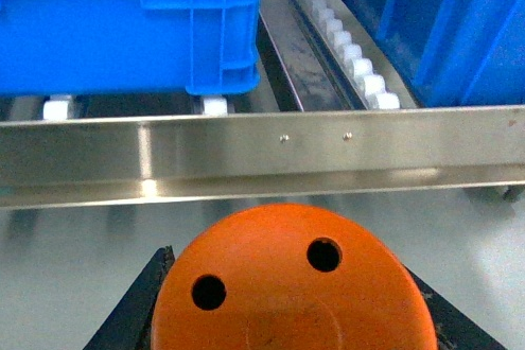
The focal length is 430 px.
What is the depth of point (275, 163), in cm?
37.0
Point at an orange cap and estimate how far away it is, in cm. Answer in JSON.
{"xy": [293, 328], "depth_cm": 6.8}
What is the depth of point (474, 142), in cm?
37.3
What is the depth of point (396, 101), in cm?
39.0
